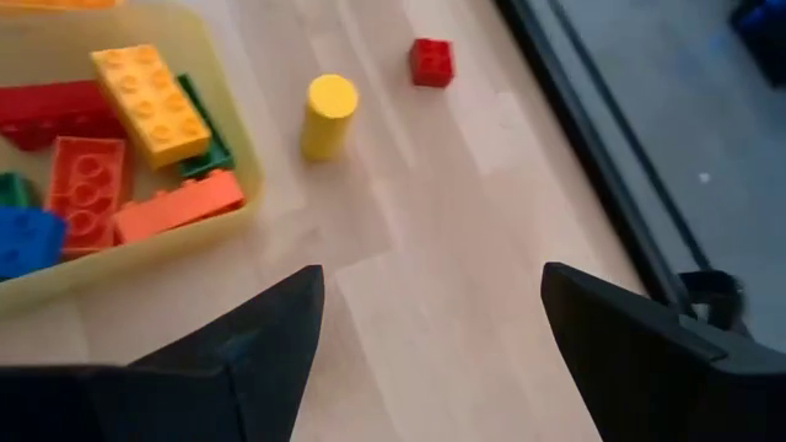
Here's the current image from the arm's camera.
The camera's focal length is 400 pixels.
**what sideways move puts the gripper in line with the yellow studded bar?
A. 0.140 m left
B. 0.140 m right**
A. 0.140 m left

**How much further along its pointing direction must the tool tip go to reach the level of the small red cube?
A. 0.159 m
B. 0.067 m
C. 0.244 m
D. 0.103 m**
C. 0.244 m

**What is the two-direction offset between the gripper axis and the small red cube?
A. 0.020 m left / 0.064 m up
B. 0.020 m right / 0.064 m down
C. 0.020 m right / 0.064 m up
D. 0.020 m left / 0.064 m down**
C. 0.020 m right / 0.064 m up

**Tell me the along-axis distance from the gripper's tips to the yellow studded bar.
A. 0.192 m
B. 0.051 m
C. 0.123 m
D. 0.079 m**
C. 0.123 m

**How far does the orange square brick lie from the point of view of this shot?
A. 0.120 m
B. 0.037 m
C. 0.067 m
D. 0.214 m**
D. 0.214 m

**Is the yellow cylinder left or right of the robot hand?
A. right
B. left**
B. left

